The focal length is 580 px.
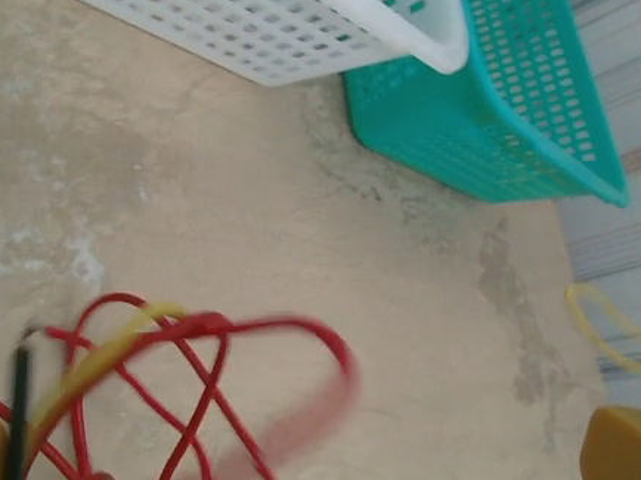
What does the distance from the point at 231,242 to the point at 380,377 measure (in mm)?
122

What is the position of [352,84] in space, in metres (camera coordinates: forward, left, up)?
(0.382, -0.021, 0.103)

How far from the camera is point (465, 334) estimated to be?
1.386ft

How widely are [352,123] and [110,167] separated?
19.1 cm

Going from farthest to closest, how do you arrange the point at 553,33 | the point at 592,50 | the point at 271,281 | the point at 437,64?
the point at 592,50 → the point at 553,33 → the point at 271,281 → the point at 437,64

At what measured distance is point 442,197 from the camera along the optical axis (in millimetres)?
460

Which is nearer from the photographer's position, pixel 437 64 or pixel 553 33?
pixel 437 64

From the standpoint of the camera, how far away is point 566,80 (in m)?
0.515

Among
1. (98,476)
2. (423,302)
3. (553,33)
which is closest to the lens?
(98,476)

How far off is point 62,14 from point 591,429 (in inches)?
9.61

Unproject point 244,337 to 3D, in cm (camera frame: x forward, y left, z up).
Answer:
(26.1, 3.5, -4.4)

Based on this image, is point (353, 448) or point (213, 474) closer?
point (213, 474)

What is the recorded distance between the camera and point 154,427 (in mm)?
215

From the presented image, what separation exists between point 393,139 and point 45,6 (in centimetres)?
21.5

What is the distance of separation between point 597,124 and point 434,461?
317 millimetres

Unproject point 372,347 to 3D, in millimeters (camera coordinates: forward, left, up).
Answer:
(333, -30, -61)

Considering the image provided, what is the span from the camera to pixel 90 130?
231 millimetres

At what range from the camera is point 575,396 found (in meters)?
0.544

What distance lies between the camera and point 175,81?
275 mm

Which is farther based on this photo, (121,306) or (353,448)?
(353,448)

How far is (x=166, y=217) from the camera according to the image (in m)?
0.247

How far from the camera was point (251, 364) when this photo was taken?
0.853ft

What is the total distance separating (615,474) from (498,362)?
0.374m
